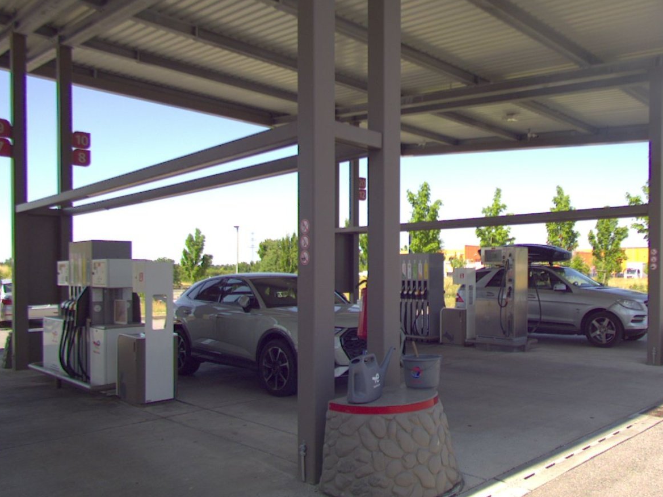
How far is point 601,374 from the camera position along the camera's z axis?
7.91 meters

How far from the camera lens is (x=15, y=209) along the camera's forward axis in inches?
399

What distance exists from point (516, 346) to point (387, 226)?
7079mm

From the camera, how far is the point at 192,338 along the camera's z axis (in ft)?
28.5

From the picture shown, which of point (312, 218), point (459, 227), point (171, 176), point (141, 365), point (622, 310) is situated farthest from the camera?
point (459, 227)

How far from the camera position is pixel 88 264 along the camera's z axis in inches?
313

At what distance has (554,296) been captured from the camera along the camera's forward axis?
1169 centimetres

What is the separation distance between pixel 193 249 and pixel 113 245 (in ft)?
111

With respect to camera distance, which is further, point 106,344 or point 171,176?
point 106,344

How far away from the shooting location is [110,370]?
7390 millimetres

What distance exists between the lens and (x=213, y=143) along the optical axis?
505 cm

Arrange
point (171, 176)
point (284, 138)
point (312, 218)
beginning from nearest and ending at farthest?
point (312, 218)
point (284, 138)
point (171, 176)

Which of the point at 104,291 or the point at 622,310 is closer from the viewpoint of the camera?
the point at 104,291

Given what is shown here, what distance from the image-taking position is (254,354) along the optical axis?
747cm

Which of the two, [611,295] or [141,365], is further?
[611,295]

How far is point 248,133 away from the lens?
466 centimetres

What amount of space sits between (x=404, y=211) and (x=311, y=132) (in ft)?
3.35

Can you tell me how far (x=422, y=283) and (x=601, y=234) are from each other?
22.7 metres

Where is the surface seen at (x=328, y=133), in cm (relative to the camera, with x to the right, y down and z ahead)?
(-1, -78, 400)

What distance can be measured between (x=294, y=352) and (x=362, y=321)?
2361mm

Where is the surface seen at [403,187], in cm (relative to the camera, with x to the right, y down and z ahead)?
(58, -47, 453)

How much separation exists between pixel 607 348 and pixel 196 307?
7.90m

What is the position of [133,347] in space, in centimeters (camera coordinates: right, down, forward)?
(-225, 112, 676)
